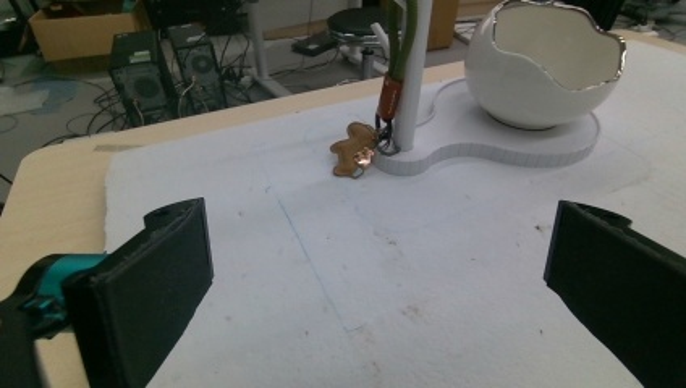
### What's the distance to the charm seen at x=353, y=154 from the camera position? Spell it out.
Thirteen inches.

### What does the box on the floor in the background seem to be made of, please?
It seems to be made of cardboard.

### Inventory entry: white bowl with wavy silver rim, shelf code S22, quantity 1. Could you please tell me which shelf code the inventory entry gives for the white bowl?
The inventory entry gives the shelf code as S22.

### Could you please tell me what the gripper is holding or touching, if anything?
Nothing at the moment

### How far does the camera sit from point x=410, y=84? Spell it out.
Eleven inches.

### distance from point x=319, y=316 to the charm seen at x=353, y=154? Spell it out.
Six inches.

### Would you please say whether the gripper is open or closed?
It is open

